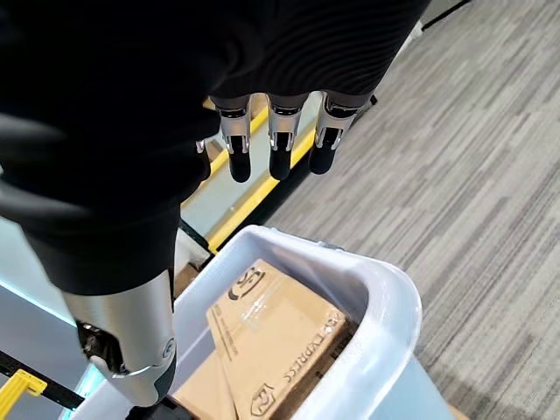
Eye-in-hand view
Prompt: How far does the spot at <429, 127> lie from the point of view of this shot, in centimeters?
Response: I'd estimate 114.0 cm.

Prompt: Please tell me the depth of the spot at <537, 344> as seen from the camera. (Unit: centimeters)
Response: The camera is 44.1 cm from the spot at <537, 344>.

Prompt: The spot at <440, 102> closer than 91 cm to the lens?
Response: No

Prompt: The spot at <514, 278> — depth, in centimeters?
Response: 53.3 cm.

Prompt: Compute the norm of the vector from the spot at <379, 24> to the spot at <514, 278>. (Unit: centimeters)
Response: approx 66.6 cm

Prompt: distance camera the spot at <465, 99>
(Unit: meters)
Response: I'd estimate 1.086 m.

